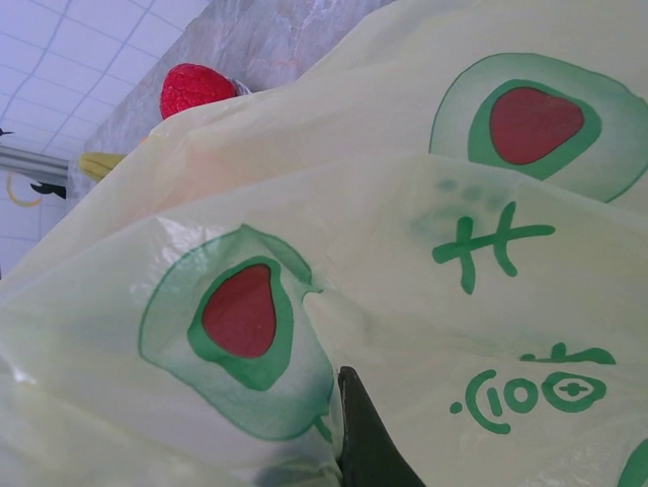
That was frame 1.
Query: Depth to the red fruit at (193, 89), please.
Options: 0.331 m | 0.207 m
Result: 0.331 m
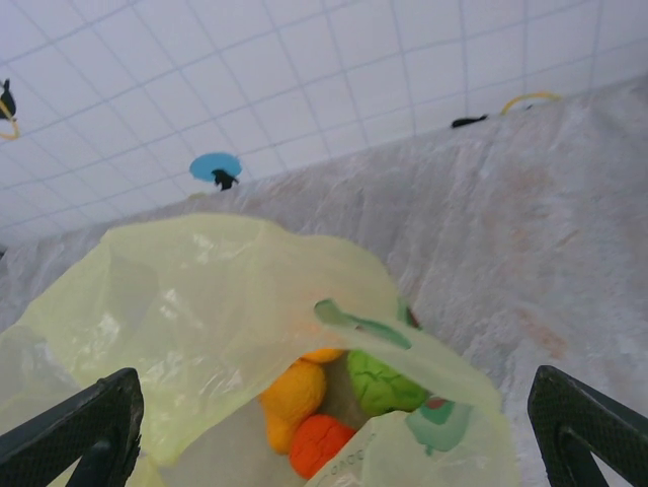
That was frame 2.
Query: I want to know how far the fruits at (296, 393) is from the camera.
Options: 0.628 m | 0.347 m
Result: 0.347 m
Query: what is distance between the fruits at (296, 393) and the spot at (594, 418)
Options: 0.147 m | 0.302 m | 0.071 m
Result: 0.302 m
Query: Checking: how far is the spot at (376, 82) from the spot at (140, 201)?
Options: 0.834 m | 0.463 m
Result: 0.463 m
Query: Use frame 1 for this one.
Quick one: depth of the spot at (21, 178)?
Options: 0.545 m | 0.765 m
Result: 0.765 m
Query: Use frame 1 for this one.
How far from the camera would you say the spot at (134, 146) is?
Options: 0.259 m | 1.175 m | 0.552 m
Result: 0.552 m
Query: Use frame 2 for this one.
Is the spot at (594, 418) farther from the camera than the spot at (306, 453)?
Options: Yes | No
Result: No
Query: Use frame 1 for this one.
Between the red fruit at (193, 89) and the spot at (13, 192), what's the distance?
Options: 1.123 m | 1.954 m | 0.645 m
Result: 0.645 m
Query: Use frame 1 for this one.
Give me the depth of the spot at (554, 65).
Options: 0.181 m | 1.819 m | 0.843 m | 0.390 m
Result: 0.181 m
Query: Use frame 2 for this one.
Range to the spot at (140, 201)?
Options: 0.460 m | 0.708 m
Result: 0.708 m
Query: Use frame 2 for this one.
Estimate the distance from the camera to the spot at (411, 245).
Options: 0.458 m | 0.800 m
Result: 0.458 m
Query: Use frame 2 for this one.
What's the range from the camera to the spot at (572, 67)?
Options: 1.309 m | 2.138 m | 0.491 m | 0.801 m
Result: 0.491 m
